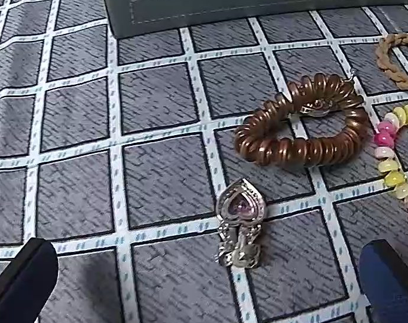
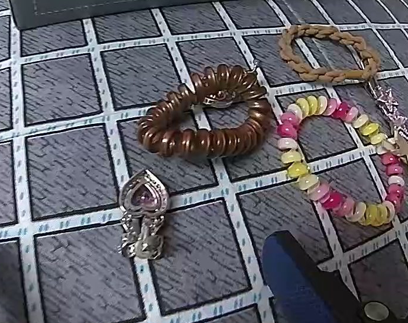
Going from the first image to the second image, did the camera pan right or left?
right
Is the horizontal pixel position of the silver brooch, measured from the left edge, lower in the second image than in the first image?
yes
